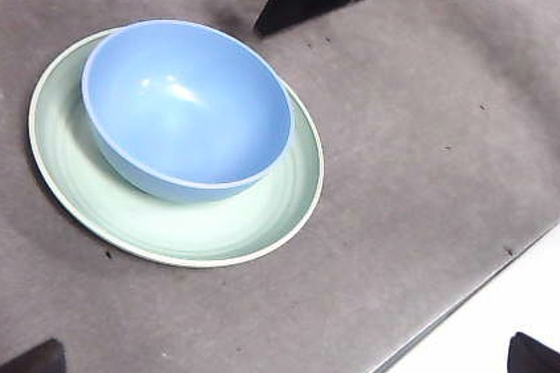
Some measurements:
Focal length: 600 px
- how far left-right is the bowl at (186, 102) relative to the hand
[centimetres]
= 7.6 to the left
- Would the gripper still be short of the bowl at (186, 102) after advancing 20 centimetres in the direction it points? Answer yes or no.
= Yes.
